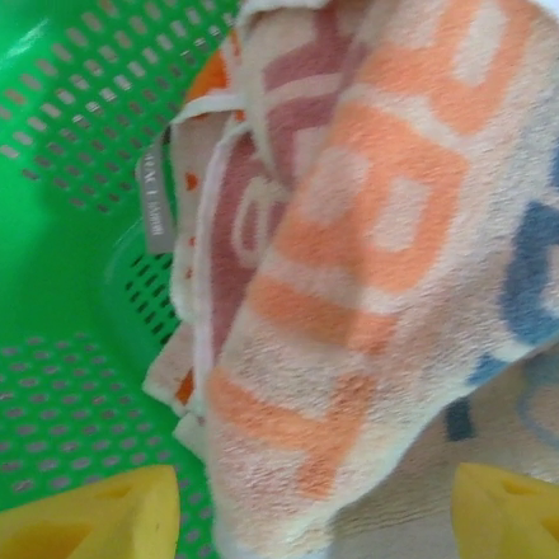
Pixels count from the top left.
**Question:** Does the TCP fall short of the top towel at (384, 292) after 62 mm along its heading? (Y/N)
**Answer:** N

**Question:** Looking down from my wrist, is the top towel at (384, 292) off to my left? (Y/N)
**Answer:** N

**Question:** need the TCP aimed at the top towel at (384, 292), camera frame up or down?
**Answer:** I'd say up.

